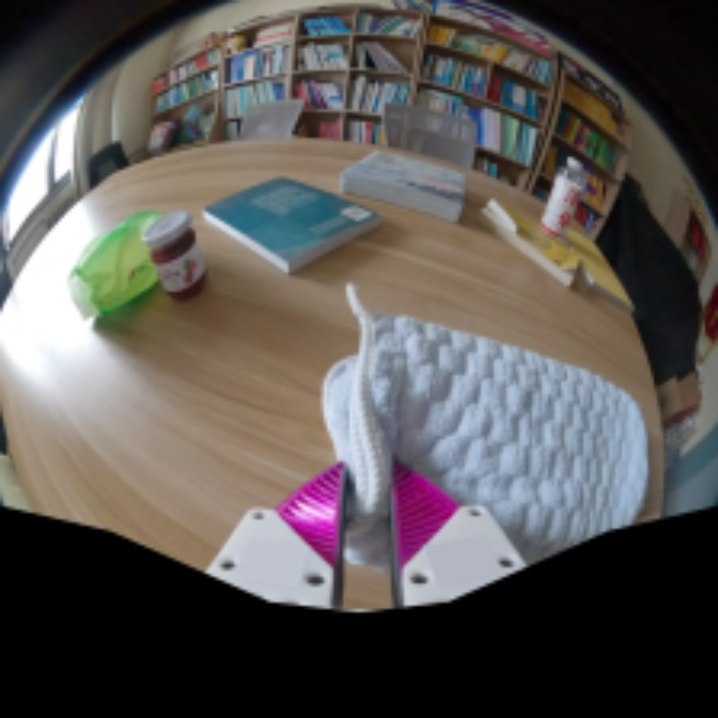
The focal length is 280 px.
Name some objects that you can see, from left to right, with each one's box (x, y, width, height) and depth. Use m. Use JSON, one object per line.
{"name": "jam jar", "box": [144, 212, 61, 89], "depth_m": 0.206}
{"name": "teal book", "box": [205, 176, 176, 96], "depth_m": 0.333}
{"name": "gray book", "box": [340, 151, 125, 70], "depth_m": 0.402}
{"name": "gray chair", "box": [381, 103, 97, 67], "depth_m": 0.930}
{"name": "wooden bookshelf", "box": [417, 16, 141, 173], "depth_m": 1.313}

